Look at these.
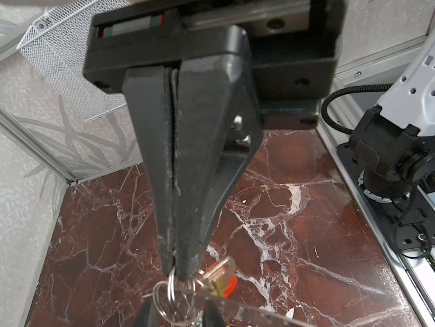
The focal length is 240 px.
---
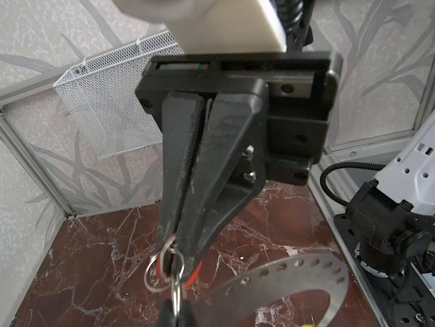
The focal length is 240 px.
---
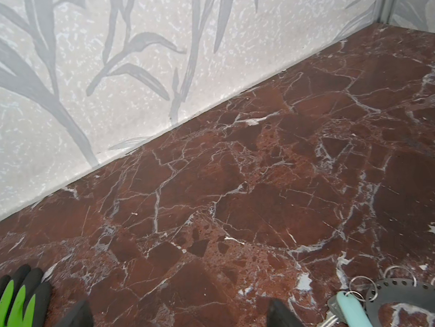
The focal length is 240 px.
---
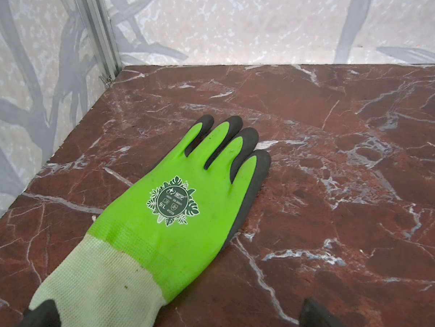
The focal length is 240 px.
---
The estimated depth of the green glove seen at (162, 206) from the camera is 20.1 centimetres.
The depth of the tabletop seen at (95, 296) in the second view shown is 48.5 centimetres.
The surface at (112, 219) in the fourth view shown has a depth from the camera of 18.8 centimetres.
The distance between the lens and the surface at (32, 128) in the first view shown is 61.9 centimetres.
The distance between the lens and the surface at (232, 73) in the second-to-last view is 59.4 centimetres.
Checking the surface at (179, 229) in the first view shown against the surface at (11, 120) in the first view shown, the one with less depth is the surface at (179, 229) in the first view shown.
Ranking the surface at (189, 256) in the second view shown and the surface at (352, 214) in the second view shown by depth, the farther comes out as the surface at (352, 214) in the second view shown.
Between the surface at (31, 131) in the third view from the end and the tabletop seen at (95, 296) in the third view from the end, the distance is 44.7 centimetres.
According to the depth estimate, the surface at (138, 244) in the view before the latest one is 34.8 centimetres from the camera.
